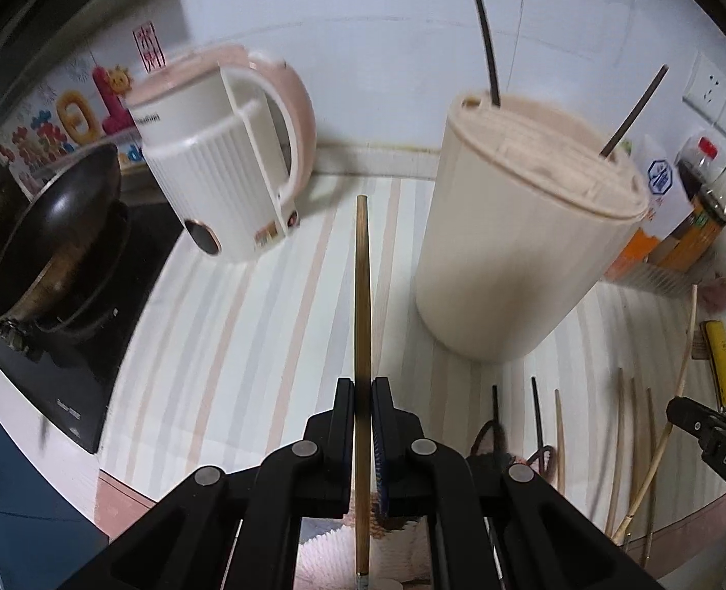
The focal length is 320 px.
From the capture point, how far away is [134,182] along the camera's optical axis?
1.519 ft

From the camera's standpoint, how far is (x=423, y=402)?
267 mm

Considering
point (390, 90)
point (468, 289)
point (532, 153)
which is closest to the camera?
point (532, 153)

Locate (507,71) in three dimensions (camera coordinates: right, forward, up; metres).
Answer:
(0.166, 0.265, 0.258)

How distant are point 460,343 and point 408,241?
0.145 metres

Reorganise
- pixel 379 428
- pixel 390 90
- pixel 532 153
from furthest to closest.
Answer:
1. pixel 390 90
2. pixel 532 153
3. pixel 379 428

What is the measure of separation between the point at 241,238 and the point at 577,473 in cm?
43.1

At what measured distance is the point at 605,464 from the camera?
0.694ft

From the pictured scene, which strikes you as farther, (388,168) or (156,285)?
(388,168)

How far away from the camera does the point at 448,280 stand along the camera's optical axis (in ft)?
0.740

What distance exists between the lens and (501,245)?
0.160 m

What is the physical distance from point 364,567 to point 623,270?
40.7cm

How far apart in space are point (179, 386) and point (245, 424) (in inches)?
3.49

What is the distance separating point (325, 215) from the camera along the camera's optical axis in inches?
15.33

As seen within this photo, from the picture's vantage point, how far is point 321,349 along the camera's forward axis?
0.298 m

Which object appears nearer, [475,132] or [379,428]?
[379,428]

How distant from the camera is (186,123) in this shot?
20.8 cm

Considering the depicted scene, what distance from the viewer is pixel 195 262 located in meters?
0.364

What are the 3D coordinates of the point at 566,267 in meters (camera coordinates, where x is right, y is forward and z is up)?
(0.113, 0.148, 0.016)

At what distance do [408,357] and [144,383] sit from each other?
29.3cm

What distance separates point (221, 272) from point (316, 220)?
0.440ft

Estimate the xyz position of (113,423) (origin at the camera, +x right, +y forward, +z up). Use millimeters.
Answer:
(-289, 256, -146)

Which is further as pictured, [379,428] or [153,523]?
[379,428]
